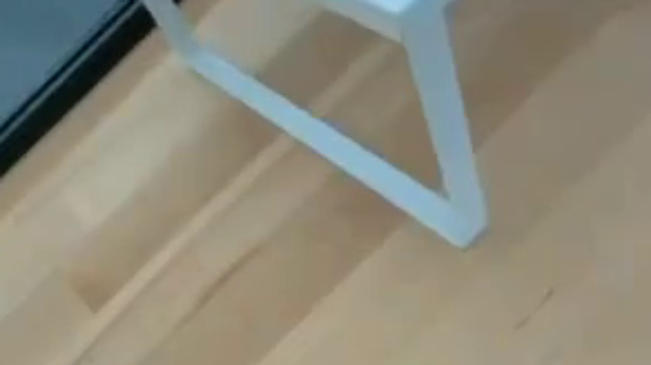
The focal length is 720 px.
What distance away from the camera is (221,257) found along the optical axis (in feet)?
1.236

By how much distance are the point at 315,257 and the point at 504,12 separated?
162mm

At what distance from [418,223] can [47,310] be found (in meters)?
0.213

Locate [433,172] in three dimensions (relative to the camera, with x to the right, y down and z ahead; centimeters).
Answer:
(5.1, -0.4, 36.6)

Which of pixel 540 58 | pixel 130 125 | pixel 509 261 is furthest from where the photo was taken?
pixel 130 125

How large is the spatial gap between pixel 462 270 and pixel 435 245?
0.058 ft

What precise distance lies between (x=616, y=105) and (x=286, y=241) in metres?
0.163

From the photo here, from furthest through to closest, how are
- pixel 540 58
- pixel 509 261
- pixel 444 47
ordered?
pixel 540 58 > pixel 509 261 > pixel 444 47

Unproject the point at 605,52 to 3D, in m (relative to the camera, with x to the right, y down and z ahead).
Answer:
(0.129, -0.059, 0.373)

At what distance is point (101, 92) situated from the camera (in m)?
0.476

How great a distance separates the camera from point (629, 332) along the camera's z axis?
0.981 ft

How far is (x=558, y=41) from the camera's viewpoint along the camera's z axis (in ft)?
1.259

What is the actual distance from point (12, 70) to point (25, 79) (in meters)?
0.079

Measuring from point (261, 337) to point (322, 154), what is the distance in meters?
0.104

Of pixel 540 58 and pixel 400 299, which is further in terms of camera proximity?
pixel 540 58

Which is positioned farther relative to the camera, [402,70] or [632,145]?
[402,70]

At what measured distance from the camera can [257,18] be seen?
46.3 centimetres

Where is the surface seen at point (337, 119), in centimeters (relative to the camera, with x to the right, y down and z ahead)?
(0.5, -3.3, 40.1)

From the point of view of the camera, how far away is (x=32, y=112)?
18.24 inches

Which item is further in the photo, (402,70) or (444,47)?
(402,70)

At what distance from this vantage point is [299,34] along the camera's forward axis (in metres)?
0.444

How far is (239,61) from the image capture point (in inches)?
17.67

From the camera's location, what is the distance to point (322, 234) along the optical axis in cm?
36.6
